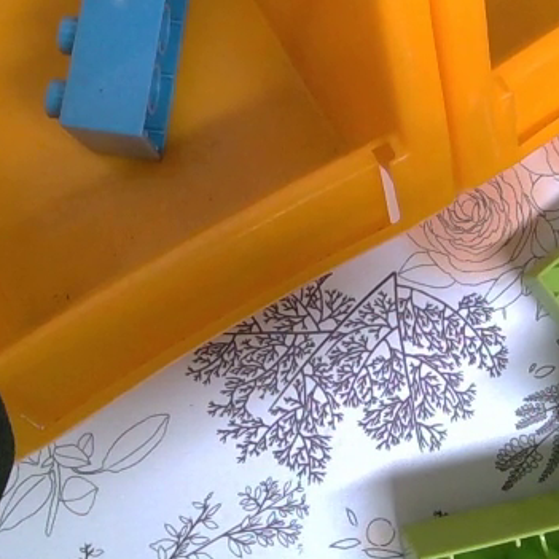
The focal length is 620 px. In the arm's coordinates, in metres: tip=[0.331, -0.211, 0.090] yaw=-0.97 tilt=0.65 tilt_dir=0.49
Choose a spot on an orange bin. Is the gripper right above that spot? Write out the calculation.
Orange bin: pixel (260, 268)
Spot straight below the gripper: (284, 371)
Offset right in the picture ≈ -0.007 m
Offset up in the picture ≈ 0.025 m
Picture right, in the arm's axes = (cos(yaw), sin(yaw)) = (cos(-0.97), sin(-0.97)) = (0.565, -0.825)
Picture up, in the arm's axes = (-sin(yaw), cos(yaw)) = (0.825, 0.565)
Move = offset right · picture right + offset up · picture up = -0.007 · (0.565, -0.825) + 0.025 · (0.825, 0.565) = (0.017, 0.020) m
Target = tip + move = (0.331, -0.211) + (0.017, 0.020) = (0.348, -0.191) m
Distance to move = √(0.017² + 0.020²) = 0.026 m
Lined up (within 0.02 m)? 0.026 ≥ 0.02, so no
